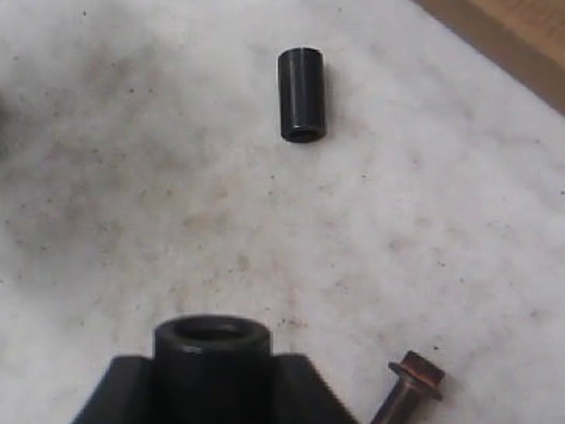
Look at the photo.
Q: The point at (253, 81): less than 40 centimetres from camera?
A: Yes
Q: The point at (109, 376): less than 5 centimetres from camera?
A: No
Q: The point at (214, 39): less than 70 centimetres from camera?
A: Yes
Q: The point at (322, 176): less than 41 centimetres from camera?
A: Yes
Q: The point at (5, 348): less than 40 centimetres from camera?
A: Yes
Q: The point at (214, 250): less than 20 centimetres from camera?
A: No
